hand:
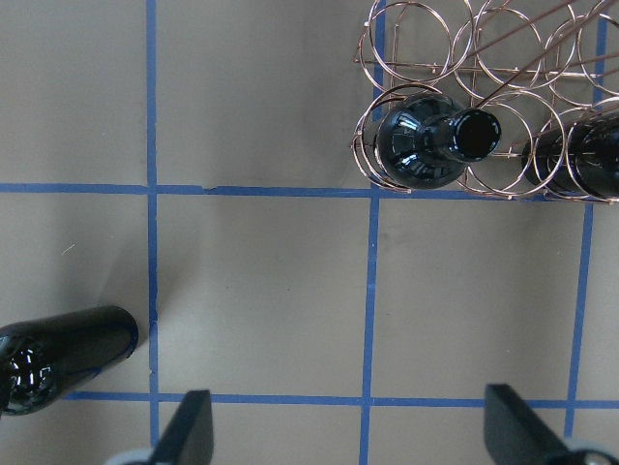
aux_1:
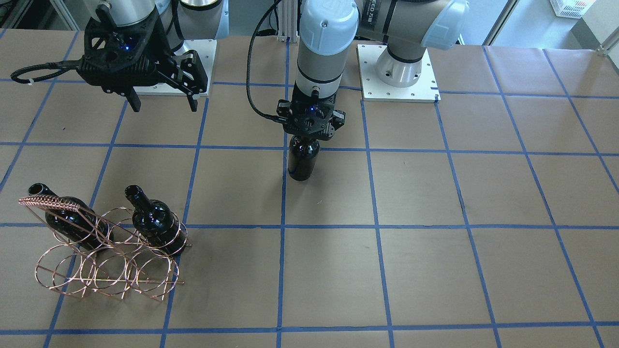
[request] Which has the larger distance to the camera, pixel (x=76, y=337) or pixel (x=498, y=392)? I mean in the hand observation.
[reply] Pixel (x=76, y=337)
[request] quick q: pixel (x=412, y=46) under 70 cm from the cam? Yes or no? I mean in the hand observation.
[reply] Yes
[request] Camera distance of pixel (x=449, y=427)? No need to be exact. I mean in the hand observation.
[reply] 52 cm
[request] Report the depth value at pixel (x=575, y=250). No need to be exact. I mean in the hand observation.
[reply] 50 cm
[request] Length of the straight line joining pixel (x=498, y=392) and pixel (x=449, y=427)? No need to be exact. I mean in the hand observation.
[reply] 44 cm
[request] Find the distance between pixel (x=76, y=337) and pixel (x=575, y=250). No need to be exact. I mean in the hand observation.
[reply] 52 cm
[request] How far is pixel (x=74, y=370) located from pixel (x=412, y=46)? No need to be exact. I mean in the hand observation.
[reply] 45 cm
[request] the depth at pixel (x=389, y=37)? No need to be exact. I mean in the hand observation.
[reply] 47 cm
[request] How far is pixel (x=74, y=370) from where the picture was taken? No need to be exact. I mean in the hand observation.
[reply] 37 cm
